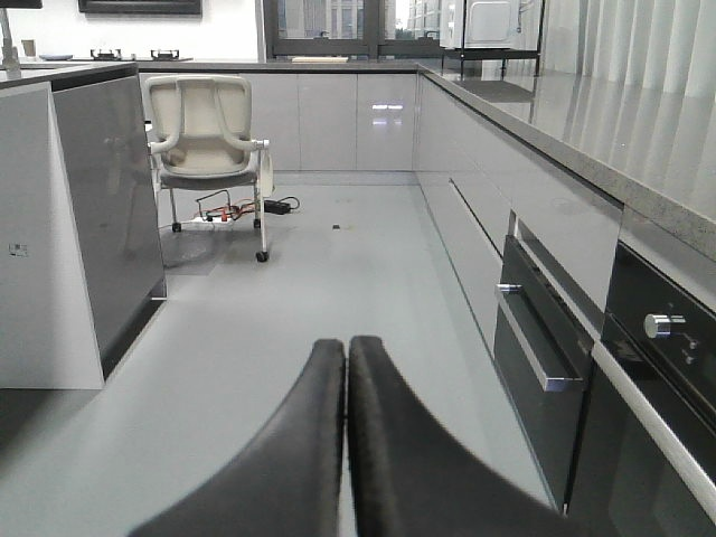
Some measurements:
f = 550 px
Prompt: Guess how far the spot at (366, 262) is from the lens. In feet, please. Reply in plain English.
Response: From the viewpoint of this photo, the spot at (366, 262) is 8.6 feet away.

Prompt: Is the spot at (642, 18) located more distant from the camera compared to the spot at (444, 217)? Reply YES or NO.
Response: NO

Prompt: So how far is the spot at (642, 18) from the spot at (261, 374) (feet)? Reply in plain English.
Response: A straight line from the spot at (642, 18) to the spot at (261, 374) would be 6.0 feet long.

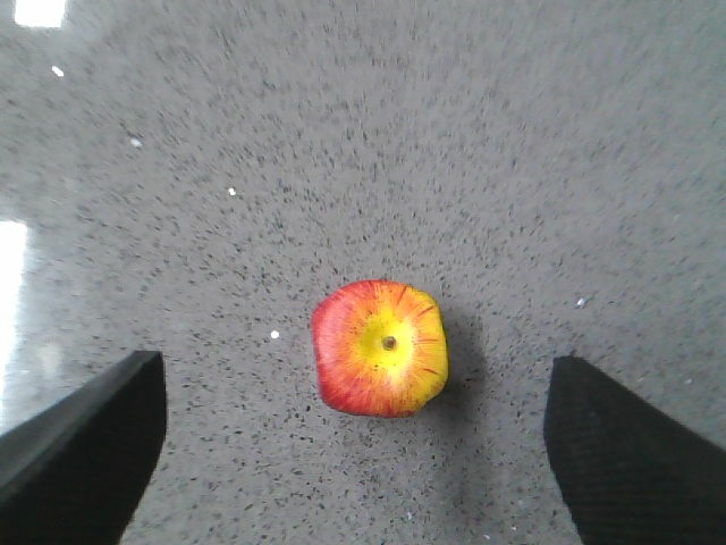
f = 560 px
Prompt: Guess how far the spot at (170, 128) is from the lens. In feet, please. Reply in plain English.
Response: From the viewpoint of this photo, the spot at (170, 128) is 1.1 feet away.

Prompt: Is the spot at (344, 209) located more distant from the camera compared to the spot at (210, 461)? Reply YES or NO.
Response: YES

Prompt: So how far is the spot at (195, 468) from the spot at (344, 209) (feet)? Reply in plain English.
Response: A straight line from the spot at (195, 468) to the spot at (344, 209) would be 0.5 feet long.

